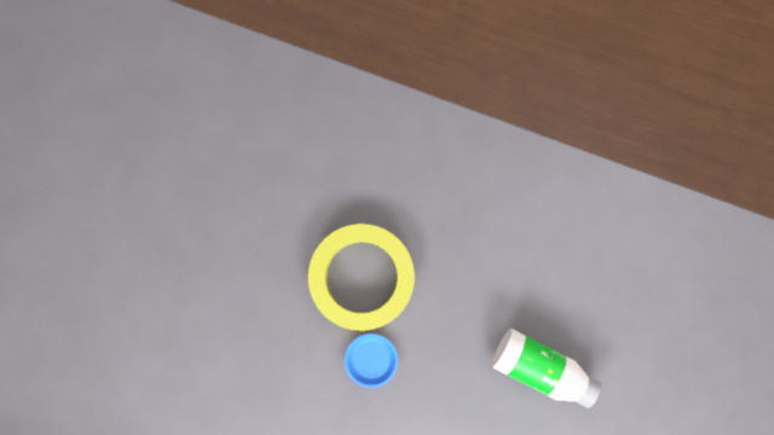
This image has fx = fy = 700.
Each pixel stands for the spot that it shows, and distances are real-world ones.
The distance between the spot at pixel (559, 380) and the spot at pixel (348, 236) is 25.7 cm.
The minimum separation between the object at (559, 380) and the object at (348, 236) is 10.7 cm.
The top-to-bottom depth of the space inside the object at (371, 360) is 0.7 cm.
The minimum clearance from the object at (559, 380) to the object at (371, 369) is 9.8 cm.
